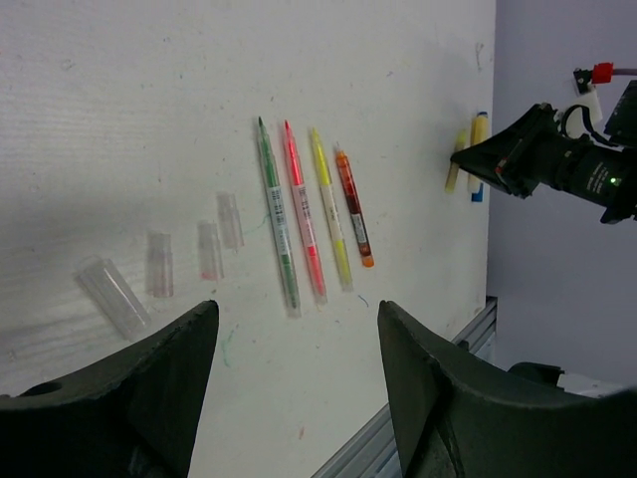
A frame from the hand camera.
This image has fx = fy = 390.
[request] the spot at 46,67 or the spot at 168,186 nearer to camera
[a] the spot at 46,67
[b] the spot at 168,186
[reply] a
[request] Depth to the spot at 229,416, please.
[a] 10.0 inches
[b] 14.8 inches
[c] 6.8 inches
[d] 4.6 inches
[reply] a
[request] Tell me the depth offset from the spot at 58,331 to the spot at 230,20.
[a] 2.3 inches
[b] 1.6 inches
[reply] a
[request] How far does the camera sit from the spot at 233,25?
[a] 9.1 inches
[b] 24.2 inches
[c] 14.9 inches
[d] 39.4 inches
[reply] a
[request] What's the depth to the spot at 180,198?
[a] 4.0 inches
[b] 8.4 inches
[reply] b
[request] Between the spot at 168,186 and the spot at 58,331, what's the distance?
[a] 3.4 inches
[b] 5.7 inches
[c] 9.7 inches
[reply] a
